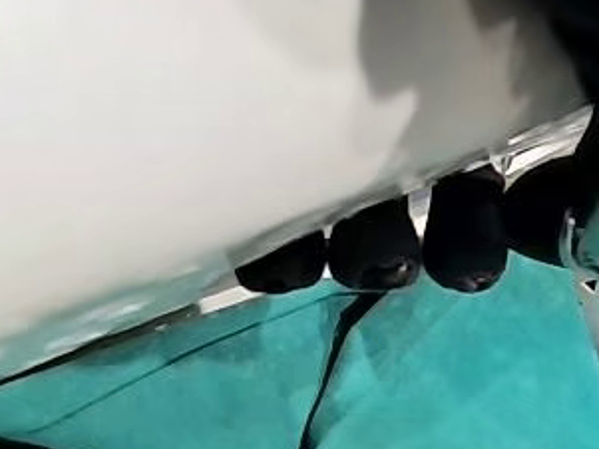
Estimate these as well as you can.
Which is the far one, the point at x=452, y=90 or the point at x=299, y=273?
the point at x=299, y=273
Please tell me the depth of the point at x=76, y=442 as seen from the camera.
5.3 inches
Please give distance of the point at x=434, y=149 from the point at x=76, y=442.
4.1 inches
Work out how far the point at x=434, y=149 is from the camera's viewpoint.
2.8 inches
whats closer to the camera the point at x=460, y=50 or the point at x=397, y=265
the point at x=460, y=50
